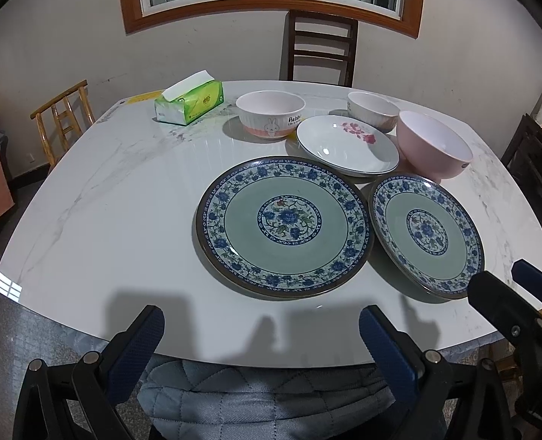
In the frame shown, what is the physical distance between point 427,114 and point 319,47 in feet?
2.18

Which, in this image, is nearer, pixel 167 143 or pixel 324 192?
pixel 324 192

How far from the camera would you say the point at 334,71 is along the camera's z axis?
3.289 feet

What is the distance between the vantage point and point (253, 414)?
15.6 cm

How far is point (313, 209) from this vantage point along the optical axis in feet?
0.92

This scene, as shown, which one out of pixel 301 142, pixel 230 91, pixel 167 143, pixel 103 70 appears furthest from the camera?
pixel 103 70

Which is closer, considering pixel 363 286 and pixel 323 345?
pixel 323 345

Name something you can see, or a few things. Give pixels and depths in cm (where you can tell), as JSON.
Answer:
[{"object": "white marble table", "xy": [111, 210], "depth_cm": 28.1}, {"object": "grey padded cushion", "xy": [263, 407], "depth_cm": 16.1}, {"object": "green tissue box", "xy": [189, 98], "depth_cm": 39.6}, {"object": "white flowered plate", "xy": [348, 146], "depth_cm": 38.1}, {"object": "rabbit bowl", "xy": [270, 114]}, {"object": "small white bowl", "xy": [371, 106]}]

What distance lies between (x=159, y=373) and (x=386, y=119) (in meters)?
0.51

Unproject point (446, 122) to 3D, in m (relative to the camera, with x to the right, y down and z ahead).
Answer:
(0.570, -0.330, 0.550)

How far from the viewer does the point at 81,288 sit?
20.2 cm

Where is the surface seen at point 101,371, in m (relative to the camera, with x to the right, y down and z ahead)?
(-0.055, 0.048, 0.048)

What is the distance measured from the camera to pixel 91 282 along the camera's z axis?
8.23 inches

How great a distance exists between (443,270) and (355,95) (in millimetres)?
374

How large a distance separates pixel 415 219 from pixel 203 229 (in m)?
0.27

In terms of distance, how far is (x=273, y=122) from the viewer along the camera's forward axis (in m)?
0.33

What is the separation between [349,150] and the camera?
1.227 feet

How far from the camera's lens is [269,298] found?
0.692 ft
